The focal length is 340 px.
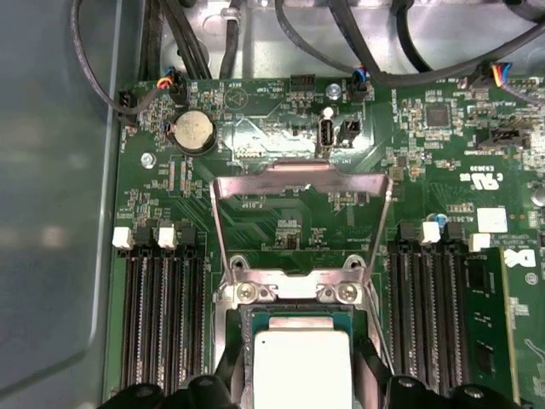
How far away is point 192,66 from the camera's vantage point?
0.188 metres

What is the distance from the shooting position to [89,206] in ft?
0.500

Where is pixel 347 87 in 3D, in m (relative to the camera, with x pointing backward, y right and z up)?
(-0.172, 0.039, 0.063)

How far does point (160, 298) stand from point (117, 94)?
0.344 ft

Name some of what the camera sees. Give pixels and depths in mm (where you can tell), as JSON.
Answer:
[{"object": "round coin battery", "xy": [192, 130], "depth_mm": 167}, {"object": "metal cover", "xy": [298, 175]}, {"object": "green board", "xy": [152, 182], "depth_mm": 169}]

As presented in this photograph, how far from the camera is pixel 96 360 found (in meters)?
0.153

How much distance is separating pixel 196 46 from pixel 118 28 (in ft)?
0.132

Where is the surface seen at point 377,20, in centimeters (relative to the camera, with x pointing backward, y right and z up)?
(-19.2, 6.1, 10.8)

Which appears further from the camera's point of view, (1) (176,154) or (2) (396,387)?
(1) (176,154)

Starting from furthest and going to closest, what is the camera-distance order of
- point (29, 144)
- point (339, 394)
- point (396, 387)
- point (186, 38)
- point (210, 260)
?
1. point (186, 38)
2. point (210, 260)
3. point (339, 394)
4. point (29, 144)
5. point (396, 387)

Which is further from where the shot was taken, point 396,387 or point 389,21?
point 389,21

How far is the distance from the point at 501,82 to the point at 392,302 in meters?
0.112

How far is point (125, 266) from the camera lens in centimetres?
15.9

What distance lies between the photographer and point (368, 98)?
0.172m

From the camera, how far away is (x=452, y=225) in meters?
0.144

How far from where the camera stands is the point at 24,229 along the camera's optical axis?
0.114 meters

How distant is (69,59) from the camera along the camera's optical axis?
0.138 meters

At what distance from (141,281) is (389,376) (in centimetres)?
11.4
